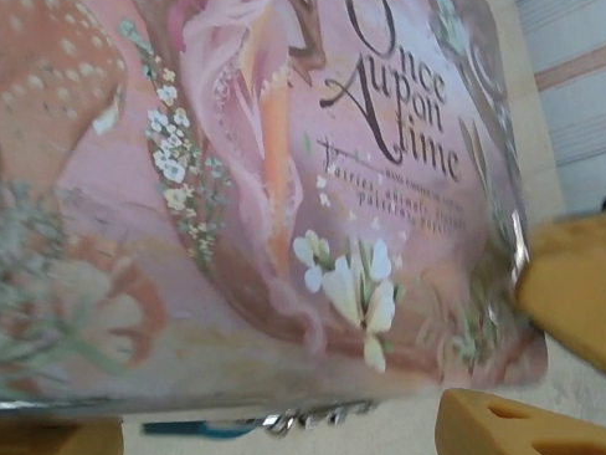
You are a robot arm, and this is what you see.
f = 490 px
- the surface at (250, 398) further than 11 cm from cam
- no
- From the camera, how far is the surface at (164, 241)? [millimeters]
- 74 mm
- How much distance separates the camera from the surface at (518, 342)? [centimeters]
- 16.9 cm
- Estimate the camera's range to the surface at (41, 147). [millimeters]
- 62 mm
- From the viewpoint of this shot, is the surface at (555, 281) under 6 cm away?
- no
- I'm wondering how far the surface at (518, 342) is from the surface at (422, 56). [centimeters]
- 10.3 cm
